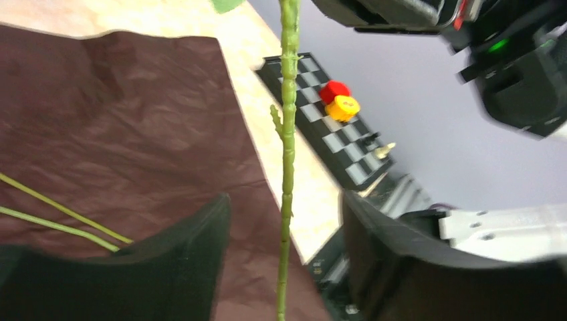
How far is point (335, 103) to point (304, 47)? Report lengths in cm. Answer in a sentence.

Point (304, 47) lies at a distance from point (335, 103) of about 24.0 cm.

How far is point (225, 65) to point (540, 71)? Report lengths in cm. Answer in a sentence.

Point (540, 71) lies at a distance from point (225, 65) of about 42.2 cm.

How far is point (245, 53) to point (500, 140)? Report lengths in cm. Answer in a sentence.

Point (500, 140) lies at a distance from point (245, 53) of about 53.6 cm.

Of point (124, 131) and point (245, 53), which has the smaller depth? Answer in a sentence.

Of point (124, 131) and point (245, 53), the camera is closer to point (124, 131).

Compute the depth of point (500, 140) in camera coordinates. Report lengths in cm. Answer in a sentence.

Looking through the camera, point (500, 140) is about 55.9 cm away.

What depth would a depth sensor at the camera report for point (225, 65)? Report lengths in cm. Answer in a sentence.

The range from the camera to point (225, 65) is 49.2 cm.

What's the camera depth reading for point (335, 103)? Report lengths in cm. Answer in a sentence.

Looking through the camera, point (335, 103) is about 56.4 cm away.

